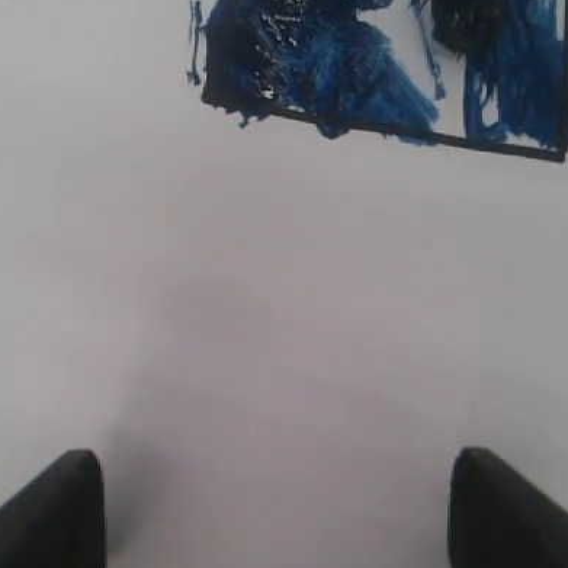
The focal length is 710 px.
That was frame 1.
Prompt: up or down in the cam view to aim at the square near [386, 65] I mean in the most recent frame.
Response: Up

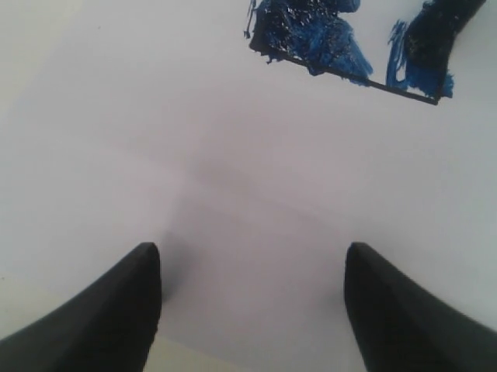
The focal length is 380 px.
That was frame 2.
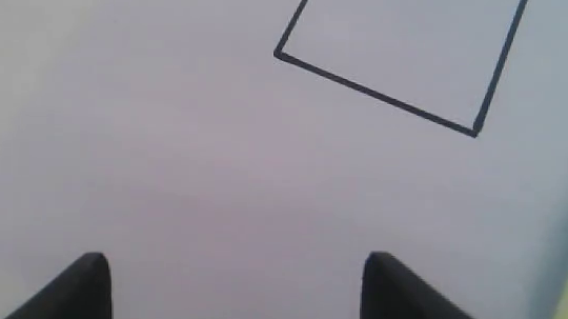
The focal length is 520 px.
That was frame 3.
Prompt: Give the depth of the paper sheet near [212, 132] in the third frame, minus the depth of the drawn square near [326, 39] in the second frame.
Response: 0.063 m

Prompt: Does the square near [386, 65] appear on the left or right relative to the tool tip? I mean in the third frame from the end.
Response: Right

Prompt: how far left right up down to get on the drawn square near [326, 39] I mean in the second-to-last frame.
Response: 0.033 m right, 0.066 m up

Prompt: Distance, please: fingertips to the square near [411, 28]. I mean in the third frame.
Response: Roughly 0.177 m

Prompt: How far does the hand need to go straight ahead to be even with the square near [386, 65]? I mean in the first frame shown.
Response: Roughly 0.072 m

